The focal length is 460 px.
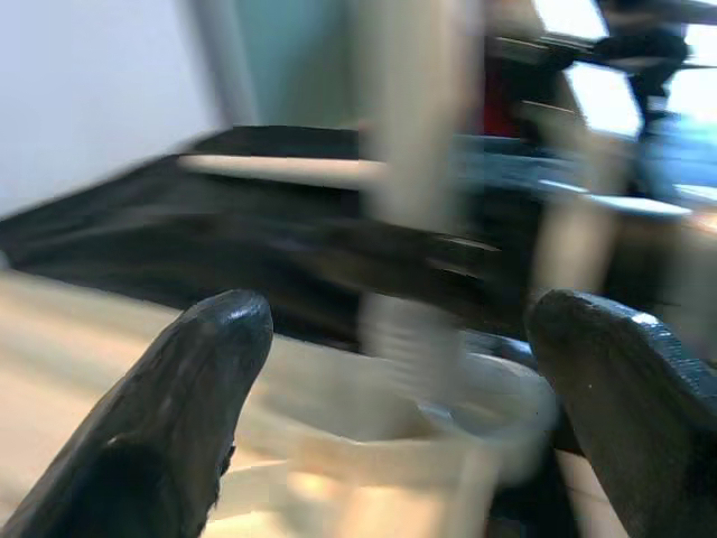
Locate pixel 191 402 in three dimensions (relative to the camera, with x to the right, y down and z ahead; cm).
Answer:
(-2.5, 2.0, 6.6)

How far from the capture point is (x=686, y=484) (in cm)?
6.1

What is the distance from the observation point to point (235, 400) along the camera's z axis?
0.269ft

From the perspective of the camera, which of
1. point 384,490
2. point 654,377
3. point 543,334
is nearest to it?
point 654,377

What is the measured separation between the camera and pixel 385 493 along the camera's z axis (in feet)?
0.610

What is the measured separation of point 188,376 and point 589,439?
0.069 m

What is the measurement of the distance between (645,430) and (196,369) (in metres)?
0.067

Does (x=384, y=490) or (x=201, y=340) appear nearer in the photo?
(x=201, y=340)

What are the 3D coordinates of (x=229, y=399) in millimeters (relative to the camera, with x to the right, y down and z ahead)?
(-24, 23, 78)

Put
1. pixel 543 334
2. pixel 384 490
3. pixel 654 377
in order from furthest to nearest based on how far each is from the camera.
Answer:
1. pixel 384 490
2. pixel 543 334
3. pixel 654 377

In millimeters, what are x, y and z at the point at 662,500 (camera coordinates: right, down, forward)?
(42, 33, 65)

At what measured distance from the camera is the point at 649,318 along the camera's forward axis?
0.244 ft

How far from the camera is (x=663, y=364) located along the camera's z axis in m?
0.066

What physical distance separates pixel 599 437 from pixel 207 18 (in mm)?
980

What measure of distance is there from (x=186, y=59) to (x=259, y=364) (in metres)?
0.886

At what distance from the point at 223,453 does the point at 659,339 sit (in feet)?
0.242

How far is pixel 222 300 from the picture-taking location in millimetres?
84

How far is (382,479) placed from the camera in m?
0.189

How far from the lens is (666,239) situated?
11.5 centimetres

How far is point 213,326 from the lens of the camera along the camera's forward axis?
0.075 metres

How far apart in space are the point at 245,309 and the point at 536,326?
0.060m
